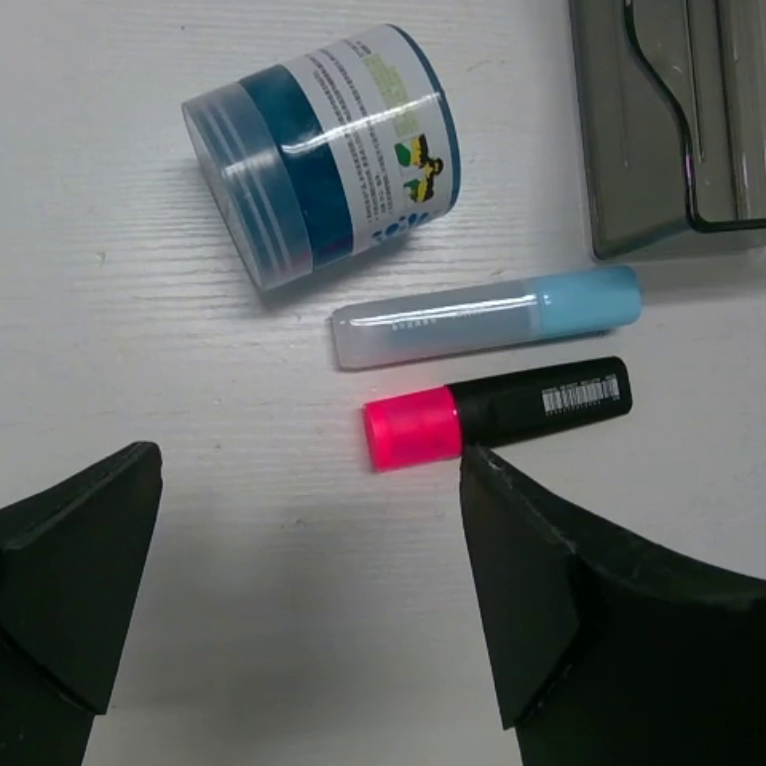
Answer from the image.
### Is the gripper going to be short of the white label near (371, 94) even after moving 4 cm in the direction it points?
yes

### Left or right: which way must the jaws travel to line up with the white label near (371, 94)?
right

